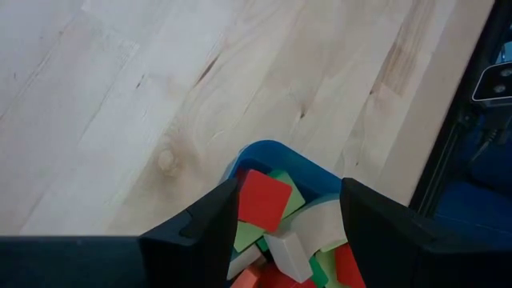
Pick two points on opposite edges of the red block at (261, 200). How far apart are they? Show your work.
Real size ≈ 2.9 cm
Opposite edges: (252, 224), (271, 178)
Size in pixels = √((271 − 252)² + (224 − 178)²) = 50 px
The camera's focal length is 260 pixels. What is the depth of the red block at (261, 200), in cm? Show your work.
Distance from the camera = focal length × real size / size in pixels = 260 × 2.9 / 50 = 15.1 cm
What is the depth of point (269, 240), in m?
0.17
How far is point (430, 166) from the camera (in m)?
0.26
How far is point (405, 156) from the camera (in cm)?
25.6
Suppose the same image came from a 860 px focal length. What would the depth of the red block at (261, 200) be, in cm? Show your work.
Distance from the camera = focal length × real size / size in pixels = 860 × 2.9 / 50 = 49.9 cm
